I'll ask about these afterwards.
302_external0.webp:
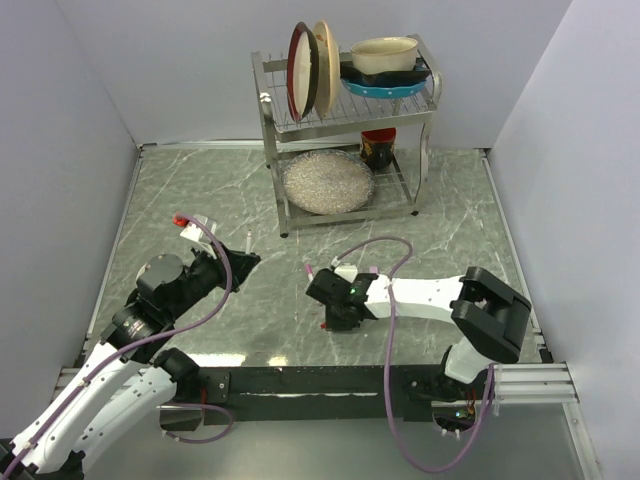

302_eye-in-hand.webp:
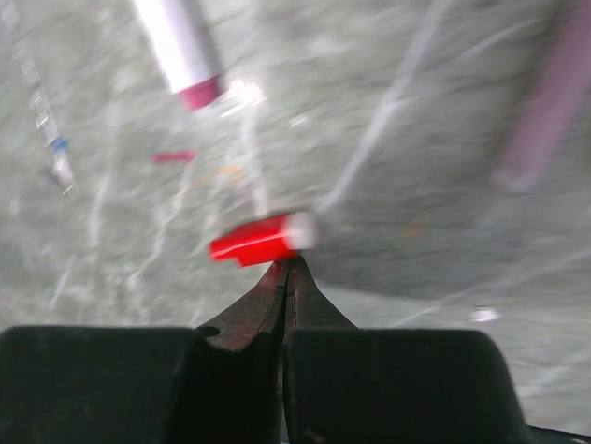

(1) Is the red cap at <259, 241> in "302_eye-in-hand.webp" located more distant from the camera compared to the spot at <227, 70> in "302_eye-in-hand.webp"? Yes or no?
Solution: yes
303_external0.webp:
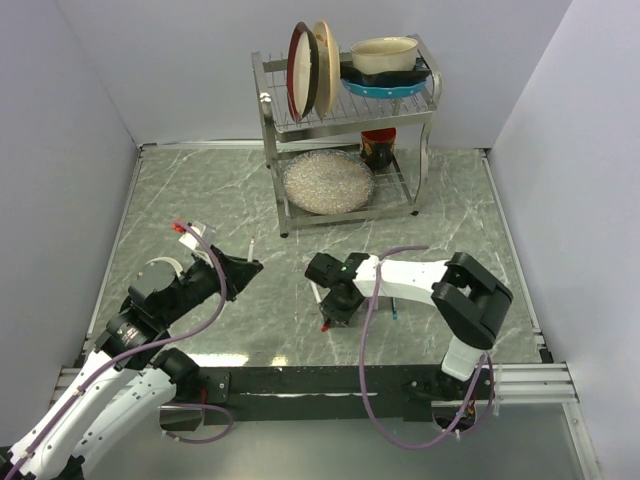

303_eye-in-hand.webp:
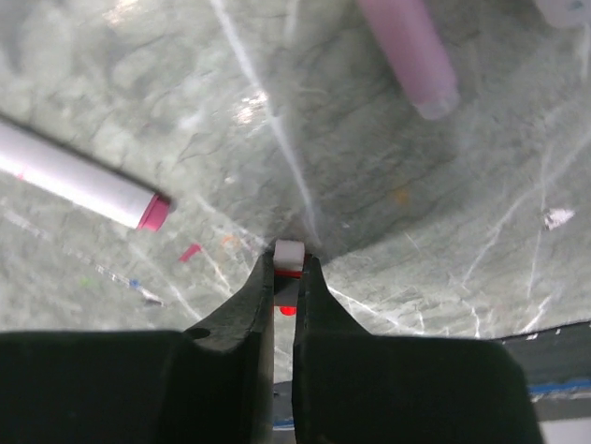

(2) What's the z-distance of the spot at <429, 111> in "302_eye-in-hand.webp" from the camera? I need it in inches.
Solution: about 4.3 inches
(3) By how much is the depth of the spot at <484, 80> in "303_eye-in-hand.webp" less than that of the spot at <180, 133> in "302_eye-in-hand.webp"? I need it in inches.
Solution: 1.5 inches
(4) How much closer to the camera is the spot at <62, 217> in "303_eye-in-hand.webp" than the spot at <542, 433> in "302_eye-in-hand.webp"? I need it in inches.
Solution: 1.3 inches
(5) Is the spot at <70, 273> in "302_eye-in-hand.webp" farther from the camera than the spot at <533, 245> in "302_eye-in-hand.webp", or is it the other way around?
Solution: the spot at <70, 273> in "302_eye-in-hand.webp"
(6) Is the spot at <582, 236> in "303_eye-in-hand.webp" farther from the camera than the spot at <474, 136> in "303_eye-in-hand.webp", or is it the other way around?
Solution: the spot at <582, 236> in "303_eye-in-hand.webp"
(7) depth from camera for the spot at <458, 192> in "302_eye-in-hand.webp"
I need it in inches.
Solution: about 4.8 inches
